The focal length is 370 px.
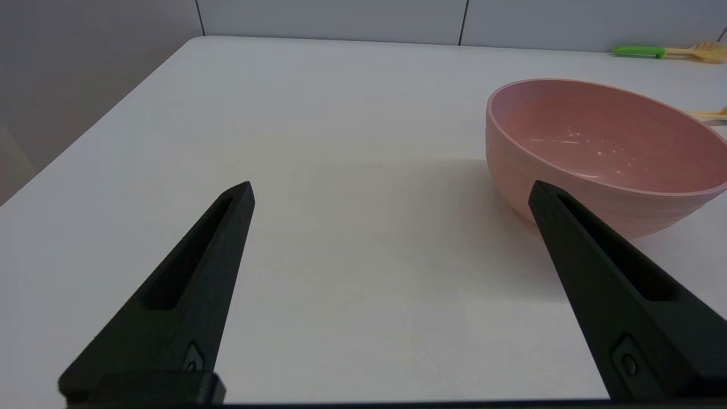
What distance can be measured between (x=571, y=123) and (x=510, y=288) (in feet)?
0.544

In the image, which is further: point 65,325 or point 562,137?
point 562,137

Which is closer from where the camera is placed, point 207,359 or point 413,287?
point 207,359

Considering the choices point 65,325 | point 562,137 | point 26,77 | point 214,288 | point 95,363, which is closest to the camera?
point 95,363

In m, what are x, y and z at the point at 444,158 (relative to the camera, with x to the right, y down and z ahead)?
(0.069, -0.047, 0.335)

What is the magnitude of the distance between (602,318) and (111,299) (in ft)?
0.798

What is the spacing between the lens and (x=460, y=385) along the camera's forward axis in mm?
183

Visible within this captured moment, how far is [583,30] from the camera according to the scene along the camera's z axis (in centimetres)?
56.7

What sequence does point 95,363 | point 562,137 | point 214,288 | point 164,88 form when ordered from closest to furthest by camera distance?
point 95,363
point 214,288
point 562,137
point 164,88

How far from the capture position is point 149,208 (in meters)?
0.271

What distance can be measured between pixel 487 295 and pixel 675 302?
156mm

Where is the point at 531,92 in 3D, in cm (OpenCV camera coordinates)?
(13.0, -9.4, 29.2)

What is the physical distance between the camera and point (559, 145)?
31.1 cm

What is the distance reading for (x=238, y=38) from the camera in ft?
1.842

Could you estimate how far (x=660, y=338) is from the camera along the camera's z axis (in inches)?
2.63

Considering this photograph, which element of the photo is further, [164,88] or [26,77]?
[26,77]

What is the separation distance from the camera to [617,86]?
1.596 ft

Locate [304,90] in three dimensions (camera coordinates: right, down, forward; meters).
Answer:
(-0.077, -0.140, 0.431)

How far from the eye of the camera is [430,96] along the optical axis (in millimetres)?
435

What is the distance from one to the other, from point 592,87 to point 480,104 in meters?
0.145

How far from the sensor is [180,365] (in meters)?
0.068

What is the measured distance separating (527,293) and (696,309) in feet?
0.533

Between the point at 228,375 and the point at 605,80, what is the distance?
1.854 ft
